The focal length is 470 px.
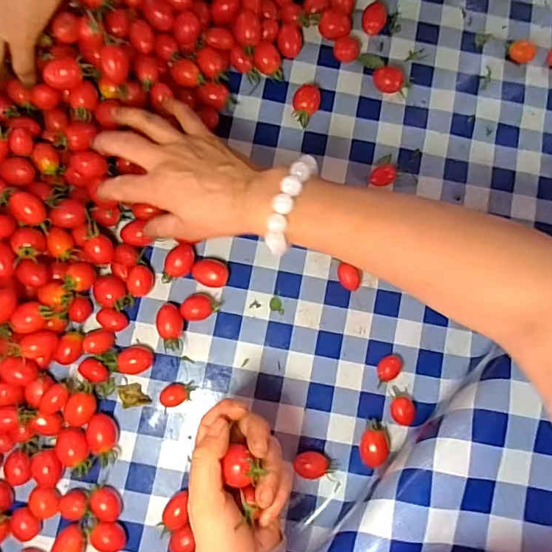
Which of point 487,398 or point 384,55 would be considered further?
point 384,55

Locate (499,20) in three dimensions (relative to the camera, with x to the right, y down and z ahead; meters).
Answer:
(0.245, -0.280, 0.512)

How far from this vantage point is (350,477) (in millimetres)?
428

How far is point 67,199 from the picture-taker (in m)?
0.436

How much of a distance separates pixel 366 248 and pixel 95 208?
0.268 meters

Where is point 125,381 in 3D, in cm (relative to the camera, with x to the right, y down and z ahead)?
(-14.0, 9.9, 44.1)

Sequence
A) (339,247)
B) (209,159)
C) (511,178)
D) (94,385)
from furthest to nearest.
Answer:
(511,178), (94,385), (209,159), (339,247)

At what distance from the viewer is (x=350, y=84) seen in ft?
1.612

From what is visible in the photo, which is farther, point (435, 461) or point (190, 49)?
point (190, 49)

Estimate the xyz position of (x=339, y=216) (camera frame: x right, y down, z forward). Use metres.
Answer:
(0.043, -0.040, 0.319)

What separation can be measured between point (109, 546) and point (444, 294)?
34.5 cm

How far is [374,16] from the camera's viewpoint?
484mm

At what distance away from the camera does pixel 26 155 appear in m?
0.426

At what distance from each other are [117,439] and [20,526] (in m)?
0.100

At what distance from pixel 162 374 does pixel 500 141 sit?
0.416 metres

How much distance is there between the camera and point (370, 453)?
1.369ft

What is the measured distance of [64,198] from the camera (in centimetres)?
44.1

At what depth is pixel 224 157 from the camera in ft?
1.228

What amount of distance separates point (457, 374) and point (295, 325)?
16.1 centimetres

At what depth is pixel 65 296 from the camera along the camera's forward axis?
1.373 ft

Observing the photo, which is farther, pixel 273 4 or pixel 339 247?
pixel 273 4

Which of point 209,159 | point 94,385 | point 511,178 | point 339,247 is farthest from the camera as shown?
point 511,178

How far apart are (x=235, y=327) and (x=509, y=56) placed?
0.410 meters
